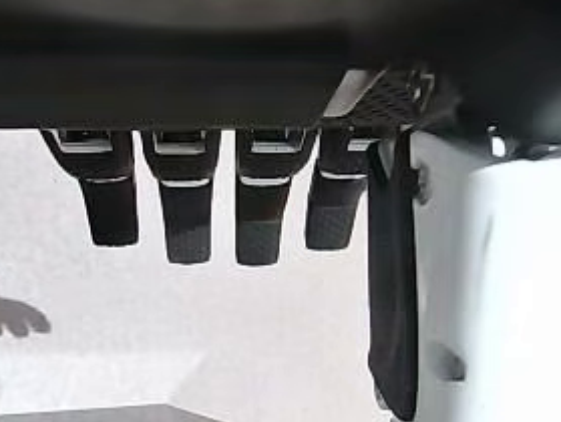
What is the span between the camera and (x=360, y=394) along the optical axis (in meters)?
0.647

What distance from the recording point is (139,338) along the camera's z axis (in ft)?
1.721

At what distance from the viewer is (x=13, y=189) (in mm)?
497

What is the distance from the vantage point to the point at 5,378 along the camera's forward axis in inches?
18.19

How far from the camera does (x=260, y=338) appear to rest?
1.944 feet

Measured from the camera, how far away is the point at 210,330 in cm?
56.4

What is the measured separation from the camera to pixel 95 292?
513 mm

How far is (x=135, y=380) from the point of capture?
0.515m
